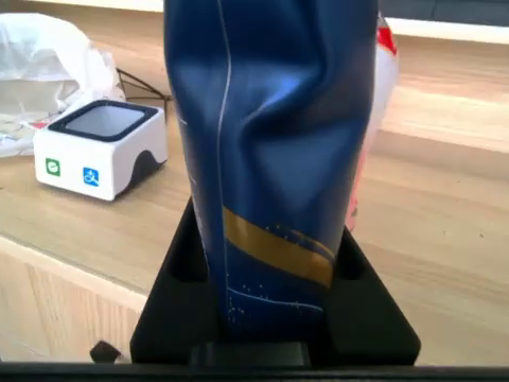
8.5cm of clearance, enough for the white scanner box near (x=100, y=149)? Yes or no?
no
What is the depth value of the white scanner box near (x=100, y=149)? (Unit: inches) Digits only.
12.5
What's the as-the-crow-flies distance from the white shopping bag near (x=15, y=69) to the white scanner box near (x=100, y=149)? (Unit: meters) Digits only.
0.420
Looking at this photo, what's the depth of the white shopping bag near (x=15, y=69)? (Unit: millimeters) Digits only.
603
